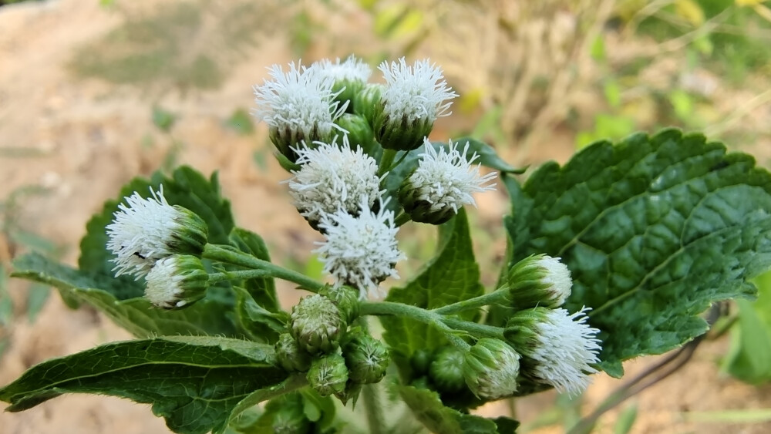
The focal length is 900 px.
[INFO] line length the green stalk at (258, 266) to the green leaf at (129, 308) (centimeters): 1.3
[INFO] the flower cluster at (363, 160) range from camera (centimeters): 6.3
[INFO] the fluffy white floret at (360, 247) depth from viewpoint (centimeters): 5.9
